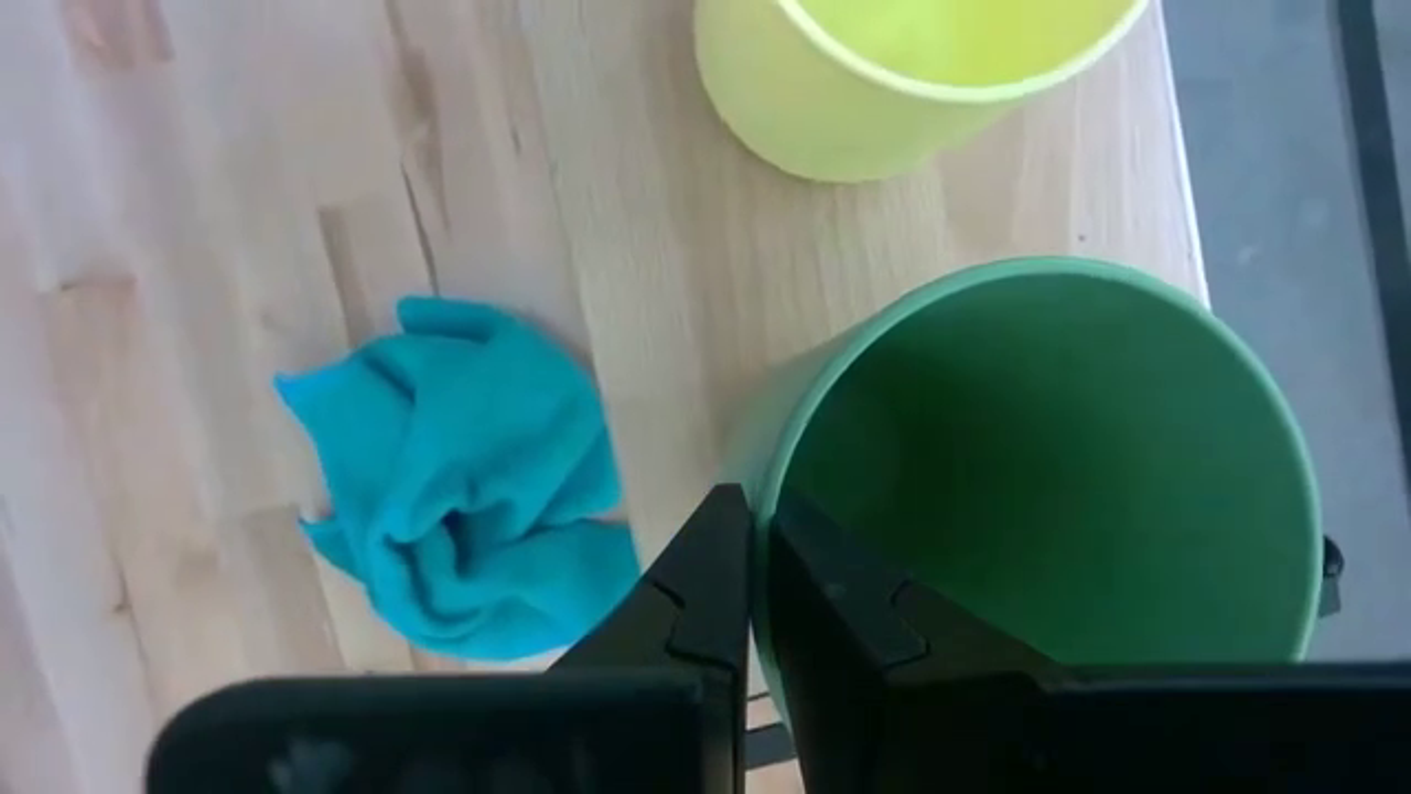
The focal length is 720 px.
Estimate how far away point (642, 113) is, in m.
0.211
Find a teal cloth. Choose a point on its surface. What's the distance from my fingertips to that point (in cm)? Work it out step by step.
Where the fingertips would meet: at (771, 516), depth ≈ 10.9 cm
Teal cloth: at (453, 415), depth ≈ 29.6 cm
Forward = object depth − fingertip depth = 29.6 − 10.9 = 18.7 cm
Right of the fingertips ≈ -11.3 cm
Down from the fingertips ≈ -1.0 cm
Total distance = √(forward² + right² + down²) = √(18.7² + (-11.3)² + (-1.0)²) = 21.9 cm
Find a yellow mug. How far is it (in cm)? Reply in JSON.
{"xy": [854, 84], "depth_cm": 13.1}
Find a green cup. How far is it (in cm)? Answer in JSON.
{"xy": [1037, 431], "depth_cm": 15.0}
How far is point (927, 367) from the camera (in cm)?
16.6
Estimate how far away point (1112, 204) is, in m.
0.226
